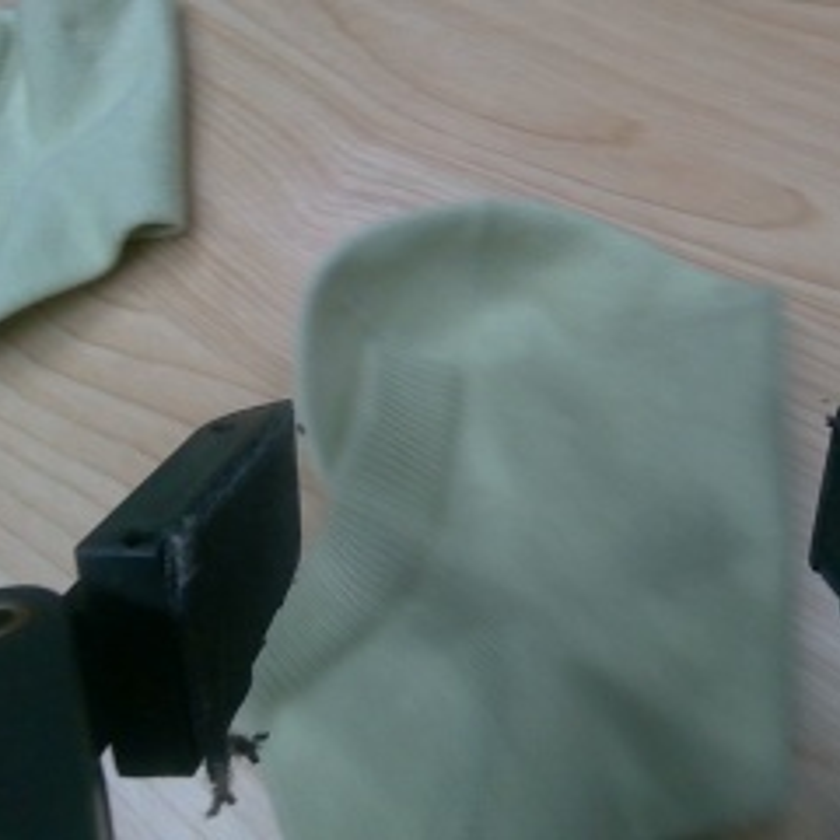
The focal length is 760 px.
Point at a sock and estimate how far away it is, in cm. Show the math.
Location: (523, 691)
Edge pixels: (330, 521), (782, 521)
Apparent span = 782 − 330 = 452 px
Actual span ≈ 7.9 cm
Distance = focal length × actual span ÷ apparent span = 760 × 7.9 ÷ 452 = 13.3 cm
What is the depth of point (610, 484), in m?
0.134
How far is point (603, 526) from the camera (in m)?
0.131
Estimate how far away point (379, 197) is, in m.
0.171
